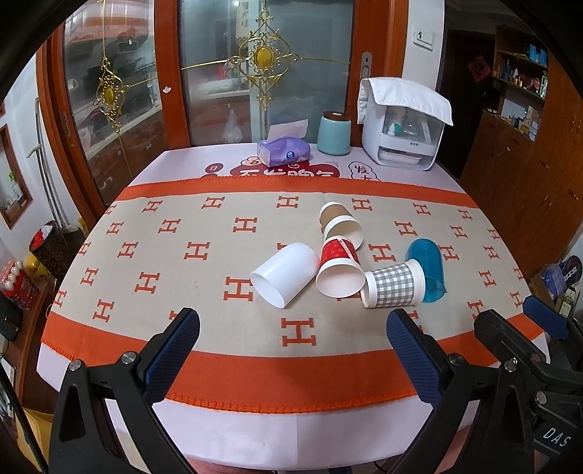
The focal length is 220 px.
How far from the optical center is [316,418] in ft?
0.695

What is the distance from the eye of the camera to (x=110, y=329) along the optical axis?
26.5 cm

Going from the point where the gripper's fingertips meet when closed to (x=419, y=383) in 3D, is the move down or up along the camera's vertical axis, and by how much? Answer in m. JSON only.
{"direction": "down", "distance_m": 0.021}

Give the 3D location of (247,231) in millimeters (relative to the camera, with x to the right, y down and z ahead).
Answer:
(-83, -31, 426)

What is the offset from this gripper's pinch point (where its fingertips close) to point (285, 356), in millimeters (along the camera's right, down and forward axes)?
(-6, 108, 138)

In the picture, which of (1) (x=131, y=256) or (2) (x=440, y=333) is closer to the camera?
(2) (x=440, y=333)

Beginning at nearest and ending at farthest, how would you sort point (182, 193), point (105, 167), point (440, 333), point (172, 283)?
point (440, 333) < point (172, 283) < point (182, 193) < point (105, 167)

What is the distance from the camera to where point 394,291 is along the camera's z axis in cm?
28.1

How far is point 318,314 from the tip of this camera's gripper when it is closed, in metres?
0.197

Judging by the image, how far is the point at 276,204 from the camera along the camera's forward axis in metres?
0.488

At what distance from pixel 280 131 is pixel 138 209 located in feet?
1.421

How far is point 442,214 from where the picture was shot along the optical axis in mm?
492

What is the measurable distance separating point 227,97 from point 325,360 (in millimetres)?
833

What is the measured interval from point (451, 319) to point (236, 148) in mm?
784

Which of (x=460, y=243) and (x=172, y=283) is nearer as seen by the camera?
(x=172, y=283)

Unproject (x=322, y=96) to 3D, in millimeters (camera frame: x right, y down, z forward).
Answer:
(116, -540, 667)

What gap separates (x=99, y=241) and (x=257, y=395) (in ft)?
1.627

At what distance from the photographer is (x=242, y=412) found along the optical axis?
0.701ft

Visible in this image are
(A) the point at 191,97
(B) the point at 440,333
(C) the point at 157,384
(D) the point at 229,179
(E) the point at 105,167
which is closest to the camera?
(C) the point at 157,384

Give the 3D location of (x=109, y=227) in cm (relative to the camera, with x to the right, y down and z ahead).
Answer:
(-46.1, -5.1, 43.1)

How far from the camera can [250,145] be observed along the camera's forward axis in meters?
0.731

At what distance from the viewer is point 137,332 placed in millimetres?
270

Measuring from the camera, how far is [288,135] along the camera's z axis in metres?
0.595

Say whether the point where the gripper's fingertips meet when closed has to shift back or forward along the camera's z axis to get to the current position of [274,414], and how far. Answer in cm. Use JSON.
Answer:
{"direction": "forward", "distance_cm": 8.5}

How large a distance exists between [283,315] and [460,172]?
114.37 inches

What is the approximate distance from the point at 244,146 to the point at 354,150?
392 mm

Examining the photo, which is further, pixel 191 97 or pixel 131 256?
pixel 191 97
